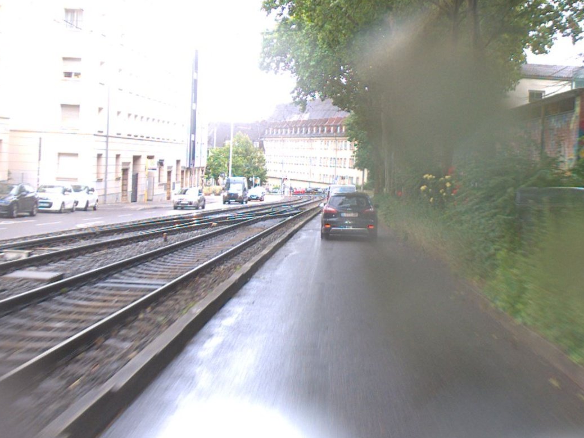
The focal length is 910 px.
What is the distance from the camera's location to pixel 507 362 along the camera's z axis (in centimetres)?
923

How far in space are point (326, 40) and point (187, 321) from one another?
39533 mm

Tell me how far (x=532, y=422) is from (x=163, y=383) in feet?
10.2

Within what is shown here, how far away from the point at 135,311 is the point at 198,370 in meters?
4.45

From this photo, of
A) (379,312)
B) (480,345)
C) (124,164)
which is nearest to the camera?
(480,345)

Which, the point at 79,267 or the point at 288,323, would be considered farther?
the point at 79,267

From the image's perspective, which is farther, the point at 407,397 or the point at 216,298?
the point at 216,298

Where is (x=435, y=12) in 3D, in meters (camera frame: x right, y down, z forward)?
(5.60, -7.67, 34.83)

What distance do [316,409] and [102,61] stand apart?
56281mm

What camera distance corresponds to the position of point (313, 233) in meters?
31.1

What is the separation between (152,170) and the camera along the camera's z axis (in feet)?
255

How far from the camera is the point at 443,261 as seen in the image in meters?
18.4

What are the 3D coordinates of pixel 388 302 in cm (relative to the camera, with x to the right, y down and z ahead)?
(148, 122, 1388)

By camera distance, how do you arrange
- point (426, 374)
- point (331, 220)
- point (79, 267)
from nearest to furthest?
point (426, 374) < point (79, 267) < point (331, 220)

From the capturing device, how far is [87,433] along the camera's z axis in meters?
6.11

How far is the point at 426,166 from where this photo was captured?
1233 inches

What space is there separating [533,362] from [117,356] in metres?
4.29

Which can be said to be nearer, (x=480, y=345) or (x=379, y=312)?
(x=480, y=345)

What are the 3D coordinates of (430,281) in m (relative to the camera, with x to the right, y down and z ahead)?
(2.58, 1.11, 16.81)

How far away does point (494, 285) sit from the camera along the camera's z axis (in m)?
12.3

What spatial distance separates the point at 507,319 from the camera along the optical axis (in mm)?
10278

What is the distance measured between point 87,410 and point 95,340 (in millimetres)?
3614

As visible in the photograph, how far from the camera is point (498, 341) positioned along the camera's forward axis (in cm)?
1034
